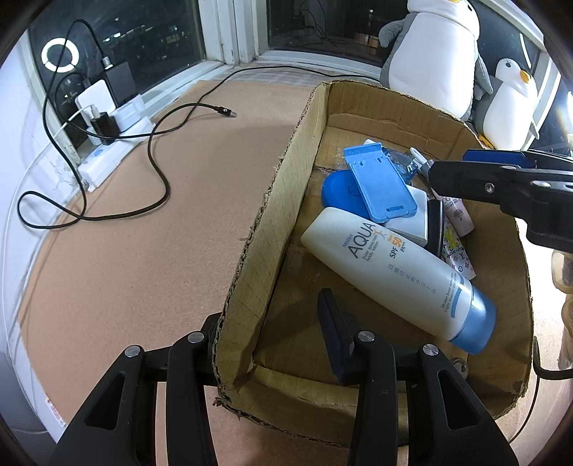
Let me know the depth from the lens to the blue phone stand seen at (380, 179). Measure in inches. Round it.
6 inches.
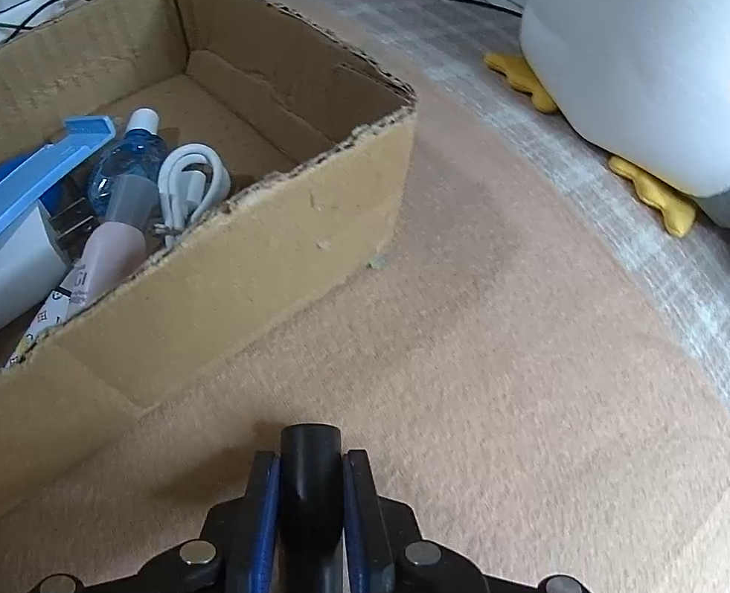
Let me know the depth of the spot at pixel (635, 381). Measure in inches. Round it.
6 inches.
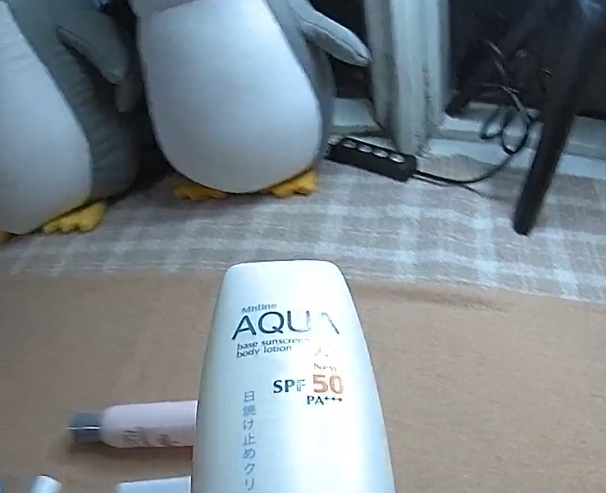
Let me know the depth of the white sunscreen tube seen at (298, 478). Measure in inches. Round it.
4 inches.
